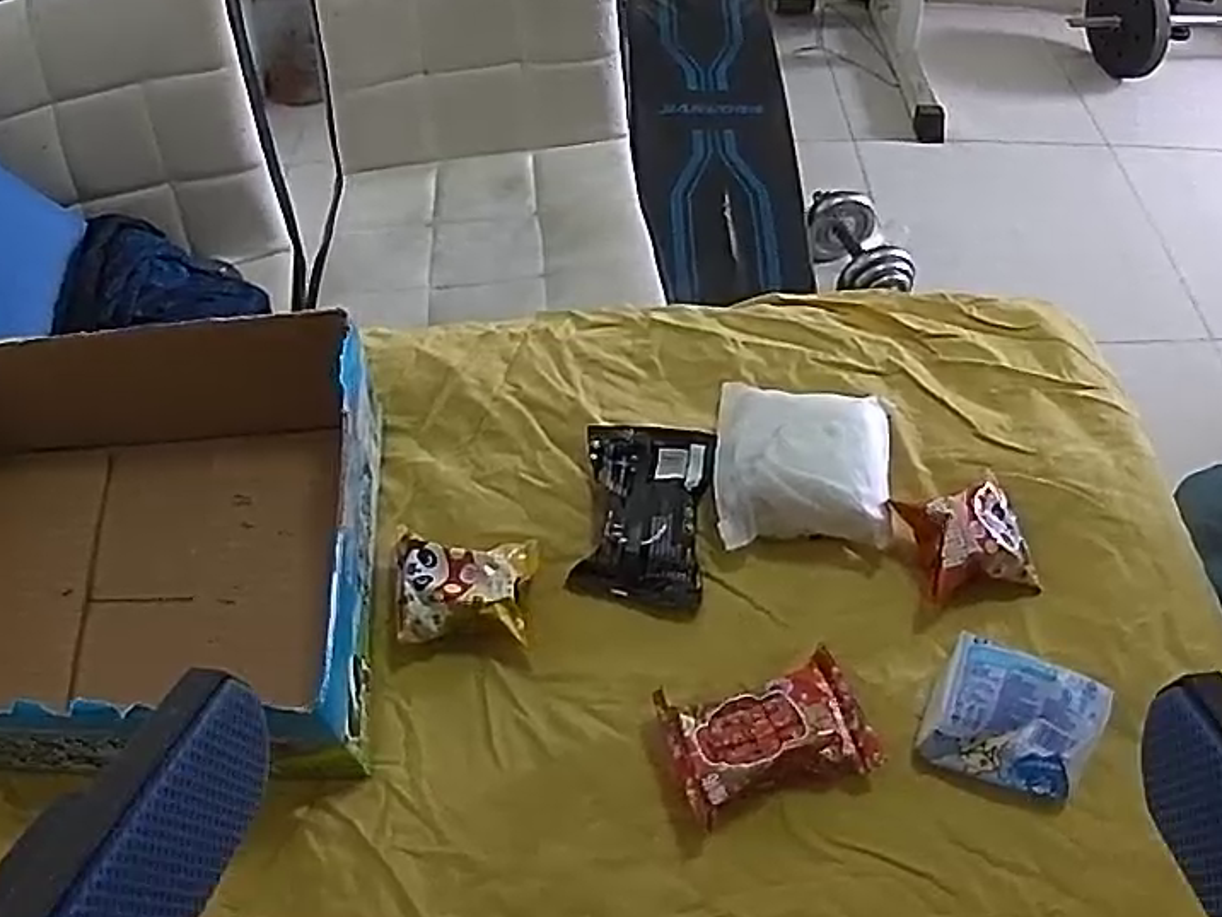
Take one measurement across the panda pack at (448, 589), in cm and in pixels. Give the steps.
Actual size ~ 7.4 cm
Endpoints: (396, 589), (521, 589)
Apparent size = 521 - 396 = 125 px
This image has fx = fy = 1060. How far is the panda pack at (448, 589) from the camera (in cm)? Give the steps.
Distance = focal length * actual size / apparent size = 1060 * 7.4 / 125 = 62.8 cm
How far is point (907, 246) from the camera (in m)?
1.890
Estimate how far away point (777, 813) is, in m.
0.531
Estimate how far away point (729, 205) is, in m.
1.764
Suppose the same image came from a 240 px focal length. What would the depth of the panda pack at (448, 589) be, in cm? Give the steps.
Distance = focal length * actual size / apparent size = 240 * 7.4 / 125 = 14.2 cm
